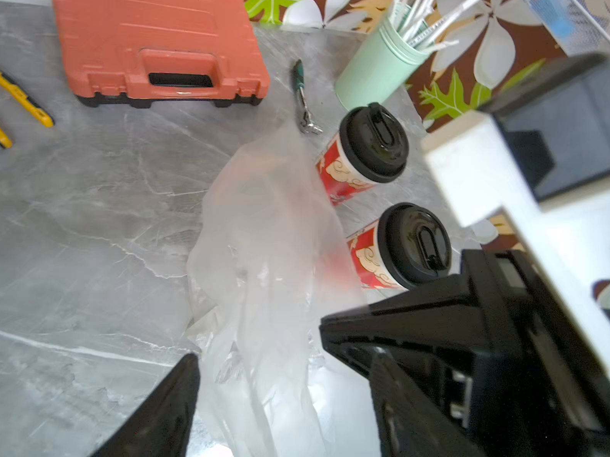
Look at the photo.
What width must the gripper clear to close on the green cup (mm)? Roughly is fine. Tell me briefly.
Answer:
Around 99 millimeters, I'd say.
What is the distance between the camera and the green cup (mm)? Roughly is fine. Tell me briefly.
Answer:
Close to 448 millimeters.
